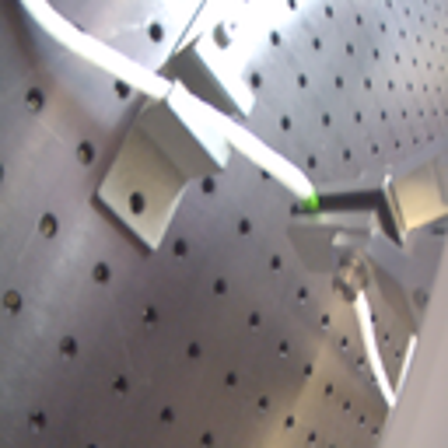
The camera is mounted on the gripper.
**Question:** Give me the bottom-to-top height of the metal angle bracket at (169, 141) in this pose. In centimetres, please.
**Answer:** about 2.8 cm

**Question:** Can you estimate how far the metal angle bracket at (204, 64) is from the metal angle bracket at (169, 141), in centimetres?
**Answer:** about 2.5 cm

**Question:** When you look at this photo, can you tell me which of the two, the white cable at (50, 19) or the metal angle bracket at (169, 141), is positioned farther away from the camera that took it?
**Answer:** the metal angle bracket

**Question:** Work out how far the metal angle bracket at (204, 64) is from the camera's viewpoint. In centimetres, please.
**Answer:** about 12.7 cm

